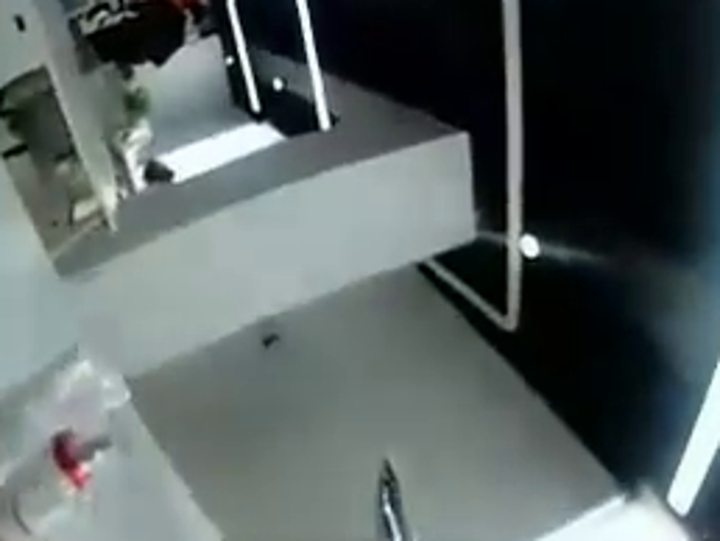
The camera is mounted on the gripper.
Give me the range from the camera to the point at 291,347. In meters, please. Roughly 3.70 m.
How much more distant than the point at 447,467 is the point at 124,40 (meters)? Roughly 0.85 m.
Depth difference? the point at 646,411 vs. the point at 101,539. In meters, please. Roughly 2.33 m.
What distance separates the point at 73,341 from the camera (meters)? Roughly 0.98 m.
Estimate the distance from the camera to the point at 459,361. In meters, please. Roughly 3.51 m.
